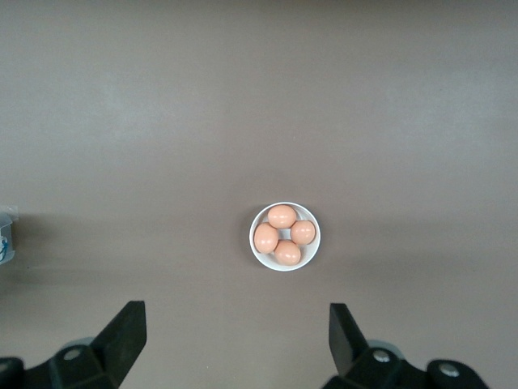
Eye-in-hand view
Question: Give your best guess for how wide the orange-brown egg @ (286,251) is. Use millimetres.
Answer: 45

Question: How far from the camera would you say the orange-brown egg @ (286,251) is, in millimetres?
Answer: 539

